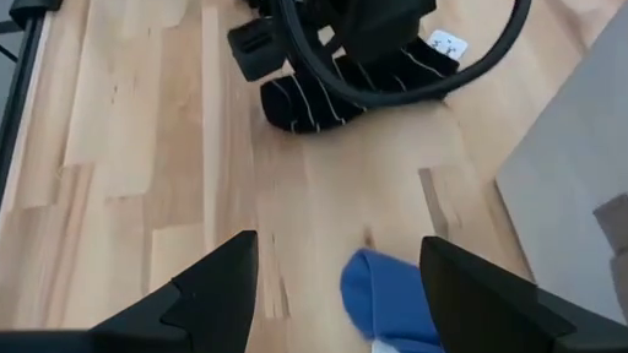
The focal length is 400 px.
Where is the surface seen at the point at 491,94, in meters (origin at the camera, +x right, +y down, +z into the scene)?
(0.155, -0.071, 0.351)

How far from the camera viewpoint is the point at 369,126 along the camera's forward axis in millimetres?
346

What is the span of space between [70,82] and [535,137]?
418 mm

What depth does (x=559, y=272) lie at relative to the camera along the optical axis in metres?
0.248

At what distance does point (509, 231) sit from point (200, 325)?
11.32 inches

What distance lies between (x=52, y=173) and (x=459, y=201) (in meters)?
0.352

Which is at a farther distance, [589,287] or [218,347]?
[589,287]

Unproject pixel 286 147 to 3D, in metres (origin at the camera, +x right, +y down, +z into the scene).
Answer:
(-0.024, -0.025, 0.344)

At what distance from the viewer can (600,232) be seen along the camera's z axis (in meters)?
0.206

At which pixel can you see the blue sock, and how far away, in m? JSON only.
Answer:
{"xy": [394, 315], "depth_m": 0.255}

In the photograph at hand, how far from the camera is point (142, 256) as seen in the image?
0.309 m

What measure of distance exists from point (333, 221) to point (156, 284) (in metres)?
0.143

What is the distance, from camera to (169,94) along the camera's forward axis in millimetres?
380

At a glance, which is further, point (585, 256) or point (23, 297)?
point (23, 297)

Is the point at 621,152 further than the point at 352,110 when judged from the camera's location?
No

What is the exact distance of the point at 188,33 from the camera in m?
0.415

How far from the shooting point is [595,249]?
21.1 centimetres

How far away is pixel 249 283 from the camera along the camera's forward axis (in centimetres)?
9.2
